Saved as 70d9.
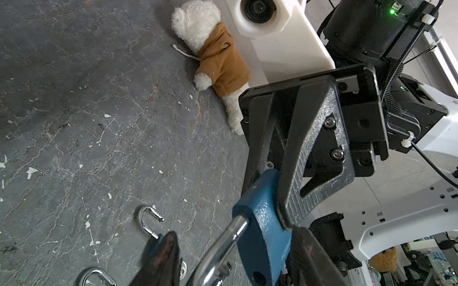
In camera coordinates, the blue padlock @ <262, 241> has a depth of 0.11 m.
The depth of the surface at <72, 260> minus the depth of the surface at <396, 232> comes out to -0.16 m.
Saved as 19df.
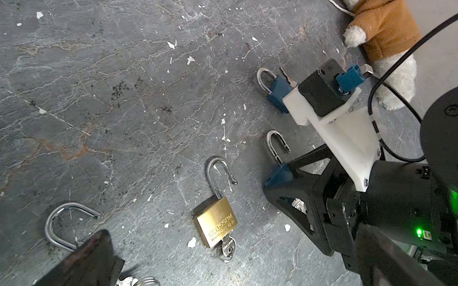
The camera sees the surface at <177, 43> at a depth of 0.26 m.
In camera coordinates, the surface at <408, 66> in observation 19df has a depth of 0.47 m.
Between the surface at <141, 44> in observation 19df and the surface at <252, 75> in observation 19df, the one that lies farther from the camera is the surface at <252, 75> in observation 19df.
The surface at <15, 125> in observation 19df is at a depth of 0.18 m.
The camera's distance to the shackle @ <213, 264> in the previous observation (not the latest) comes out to 0.09 m.
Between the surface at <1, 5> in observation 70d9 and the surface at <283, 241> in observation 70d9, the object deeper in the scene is the surface at <1, 5> in observation 70d9.
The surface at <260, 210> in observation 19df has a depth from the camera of 0.27 m.
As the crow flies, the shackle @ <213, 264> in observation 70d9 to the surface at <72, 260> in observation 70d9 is 0.23 m.
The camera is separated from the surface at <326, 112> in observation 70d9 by 0.14 m.
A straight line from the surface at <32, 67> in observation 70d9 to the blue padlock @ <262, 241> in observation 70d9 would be 0.32 m long.
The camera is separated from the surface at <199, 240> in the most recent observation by 0.23 m.
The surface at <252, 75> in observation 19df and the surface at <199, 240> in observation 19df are 0.19 m apart.
